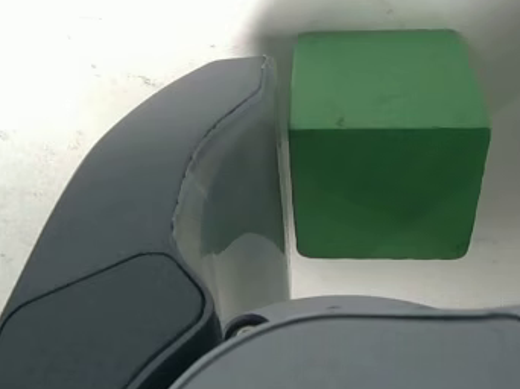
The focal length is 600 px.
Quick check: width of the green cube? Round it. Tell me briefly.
4 centimeters
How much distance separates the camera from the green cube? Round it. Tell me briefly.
Close to 11 centimeters.
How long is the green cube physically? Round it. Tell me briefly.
About 5 centimeters.
